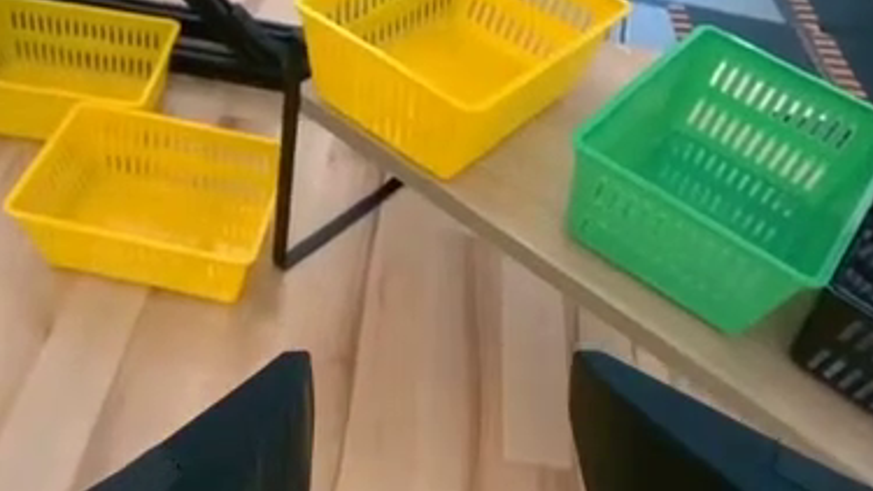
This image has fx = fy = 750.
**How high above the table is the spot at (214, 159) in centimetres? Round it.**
about 3 cm

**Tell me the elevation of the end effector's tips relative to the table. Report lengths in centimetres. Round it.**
about 30 cm

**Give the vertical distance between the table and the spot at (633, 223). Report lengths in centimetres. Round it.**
about 18 cm

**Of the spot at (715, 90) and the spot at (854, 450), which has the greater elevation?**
the spot at (715, 90)

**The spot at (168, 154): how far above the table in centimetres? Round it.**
about 3 cm

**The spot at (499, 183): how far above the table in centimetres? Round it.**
about 15 cm

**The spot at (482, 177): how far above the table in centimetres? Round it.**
about 15 cm

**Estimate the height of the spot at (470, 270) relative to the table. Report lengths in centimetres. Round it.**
about 0 cm

